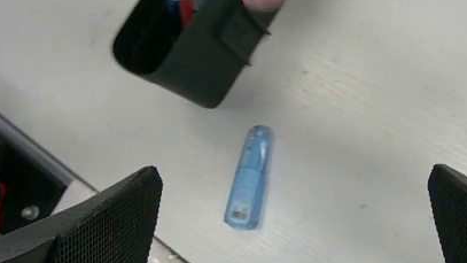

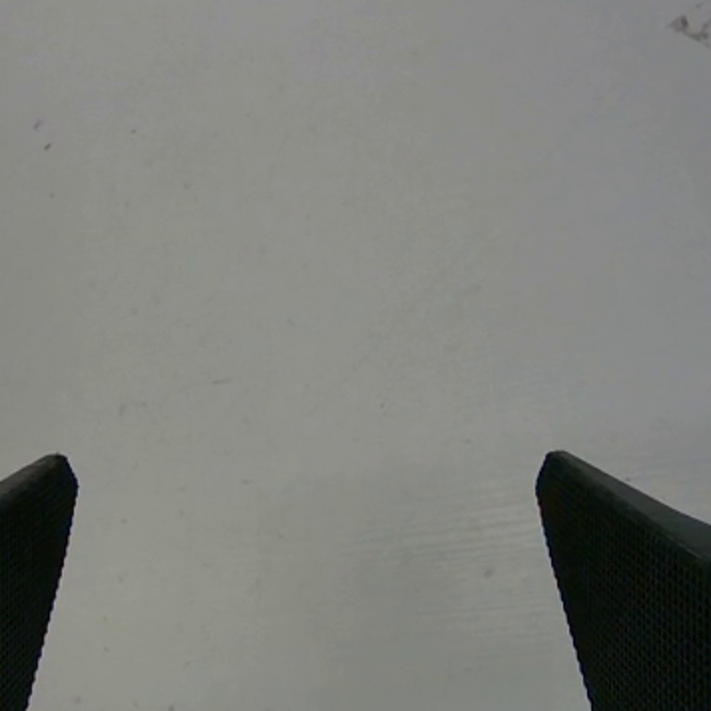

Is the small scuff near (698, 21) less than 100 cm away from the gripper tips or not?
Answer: yes
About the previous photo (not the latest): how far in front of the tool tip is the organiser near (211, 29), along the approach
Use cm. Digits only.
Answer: 18.2
